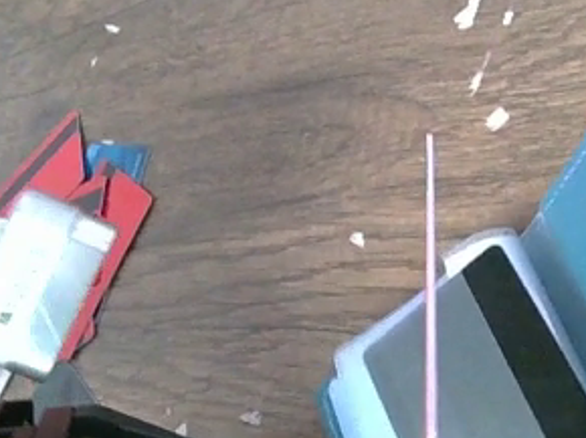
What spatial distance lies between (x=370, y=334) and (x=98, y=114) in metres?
0.247

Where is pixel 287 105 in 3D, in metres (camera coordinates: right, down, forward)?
(-0.001, -0.045, 0.323)

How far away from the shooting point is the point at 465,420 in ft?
0.646

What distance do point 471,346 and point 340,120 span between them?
0.405 ft

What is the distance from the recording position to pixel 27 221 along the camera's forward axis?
20.0cm

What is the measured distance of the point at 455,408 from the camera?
200mm

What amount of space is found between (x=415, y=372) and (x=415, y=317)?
0.052ft

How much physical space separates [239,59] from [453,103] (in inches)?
4.87

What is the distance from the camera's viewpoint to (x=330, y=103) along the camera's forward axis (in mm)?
305

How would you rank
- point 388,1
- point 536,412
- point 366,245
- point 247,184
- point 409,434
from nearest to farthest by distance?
1. point 536,412
2. point 409,434
3. point 366,245
4. point 388,1
5. point 247,184

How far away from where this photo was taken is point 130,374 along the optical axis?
1.125 feet

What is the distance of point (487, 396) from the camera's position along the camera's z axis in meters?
0.194

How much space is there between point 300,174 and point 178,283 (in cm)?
7.4

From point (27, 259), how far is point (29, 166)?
0.277 meters

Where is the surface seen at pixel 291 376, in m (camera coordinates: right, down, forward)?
(0.000, 0.055, 0.277)

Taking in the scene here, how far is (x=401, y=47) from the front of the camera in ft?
0.945

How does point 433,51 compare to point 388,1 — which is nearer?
point 433,51

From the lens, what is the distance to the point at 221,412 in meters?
0.297

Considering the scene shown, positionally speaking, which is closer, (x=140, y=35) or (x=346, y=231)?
(x=346, y=231)

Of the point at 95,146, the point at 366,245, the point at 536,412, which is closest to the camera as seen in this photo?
the point at 536,412

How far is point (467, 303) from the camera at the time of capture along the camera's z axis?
0.673 ft

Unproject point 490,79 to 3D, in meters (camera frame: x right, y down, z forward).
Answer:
(0.065, -0.046, 0.255)

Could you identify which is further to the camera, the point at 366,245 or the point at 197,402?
the point at 197,402
